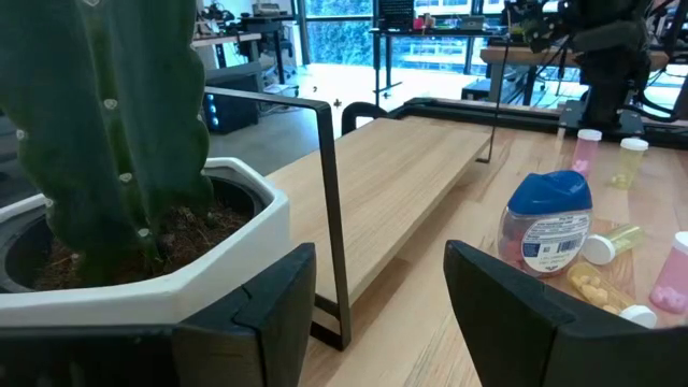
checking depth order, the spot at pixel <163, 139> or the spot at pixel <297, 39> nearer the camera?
the spot at pixel <163, 139>
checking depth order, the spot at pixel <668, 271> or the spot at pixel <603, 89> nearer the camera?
the spot at pixel <668, 271>
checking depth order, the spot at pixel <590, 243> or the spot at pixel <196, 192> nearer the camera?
the spot at pixel <196, 192>
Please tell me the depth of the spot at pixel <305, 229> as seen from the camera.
32.1cm
